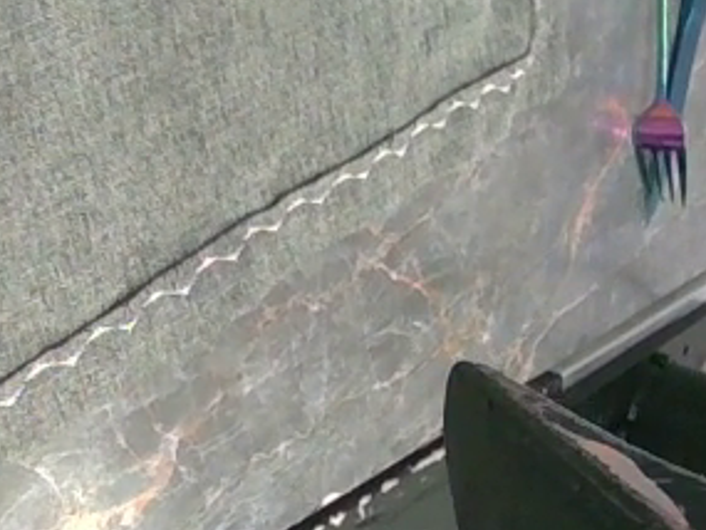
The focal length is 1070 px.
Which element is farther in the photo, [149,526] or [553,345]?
[553,345]

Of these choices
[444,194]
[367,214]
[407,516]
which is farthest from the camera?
[407,516]

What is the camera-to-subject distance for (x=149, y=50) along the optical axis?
29.9 centimetres

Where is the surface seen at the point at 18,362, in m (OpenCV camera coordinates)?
(-0.094, 0.028, 0.290)

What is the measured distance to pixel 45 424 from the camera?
30.3 centimetres

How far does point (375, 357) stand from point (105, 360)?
0.465 ft

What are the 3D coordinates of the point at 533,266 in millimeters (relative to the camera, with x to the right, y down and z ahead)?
(79, 0, 512)

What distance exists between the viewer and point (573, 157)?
1.691 feet

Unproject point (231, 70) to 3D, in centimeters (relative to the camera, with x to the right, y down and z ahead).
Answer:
(-3.8, -6.0, 32.7)

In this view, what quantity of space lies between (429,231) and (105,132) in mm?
175

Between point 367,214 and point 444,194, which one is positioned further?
point 444,194

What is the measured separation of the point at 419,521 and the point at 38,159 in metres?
0.281

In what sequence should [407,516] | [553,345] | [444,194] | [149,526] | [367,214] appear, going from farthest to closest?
1. [553,345]
2. [407,516]
3. [444,194]
4. [367,214]
5. [149,526]

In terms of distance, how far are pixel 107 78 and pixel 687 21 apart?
367mm

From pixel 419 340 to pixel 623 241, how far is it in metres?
0.172

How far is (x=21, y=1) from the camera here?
26.1 cm

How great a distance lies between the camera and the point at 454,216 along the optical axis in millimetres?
450

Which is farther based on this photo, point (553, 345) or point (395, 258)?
point (553, 345)

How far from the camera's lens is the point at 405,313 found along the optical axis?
1.442ft

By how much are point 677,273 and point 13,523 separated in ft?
1.471

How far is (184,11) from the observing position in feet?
1.001

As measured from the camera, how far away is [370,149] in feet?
1.291

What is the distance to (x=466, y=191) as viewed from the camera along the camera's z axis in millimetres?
451
